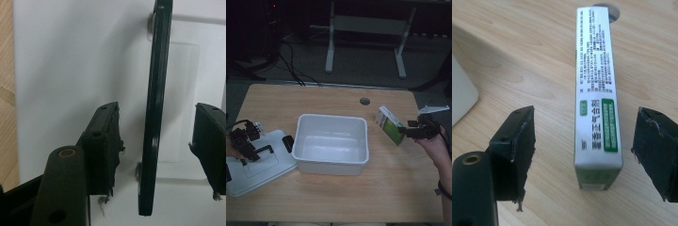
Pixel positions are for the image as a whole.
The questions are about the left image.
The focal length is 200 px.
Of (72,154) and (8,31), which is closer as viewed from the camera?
(72,154)

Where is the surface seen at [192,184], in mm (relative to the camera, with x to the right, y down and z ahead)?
(61, 55, 151)

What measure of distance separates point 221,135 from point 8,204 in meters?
0.076

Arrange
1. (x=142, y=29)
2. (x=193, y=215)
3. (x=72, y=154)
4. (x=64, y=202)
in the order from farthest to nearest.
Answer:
(x=193, y=215), (x=142, y=29), (x=72, y=154), (x=64, y=202)

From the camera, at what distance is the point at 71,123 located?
0.151m

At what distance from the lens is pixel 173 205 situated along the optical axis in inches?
6.09

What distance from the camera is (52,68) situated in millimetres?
144

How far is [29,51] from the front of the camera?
142 millimetres

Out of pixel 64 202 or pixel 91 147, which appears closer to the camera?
pixel 64 202

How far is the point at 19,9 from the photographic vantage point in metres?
0.138

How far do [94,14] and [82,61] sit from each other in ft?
0.103

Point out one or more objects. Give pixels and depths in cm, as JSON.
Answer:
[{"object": "black lid handle", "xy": [153, 108], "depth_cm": 8.3}]

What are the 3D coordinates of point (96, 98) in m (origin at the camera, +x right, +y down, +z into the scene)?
(-0.011, -0.010, 0.146)

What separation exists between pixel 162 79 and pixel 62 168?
5.1 centimetres

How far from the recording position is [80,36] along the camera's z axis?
0.139m

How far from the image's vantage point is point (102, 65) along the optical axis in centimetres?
14.1

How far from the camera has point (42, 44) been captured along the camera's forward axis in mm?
141

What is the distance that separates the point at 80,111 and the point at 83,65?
3.2 cm
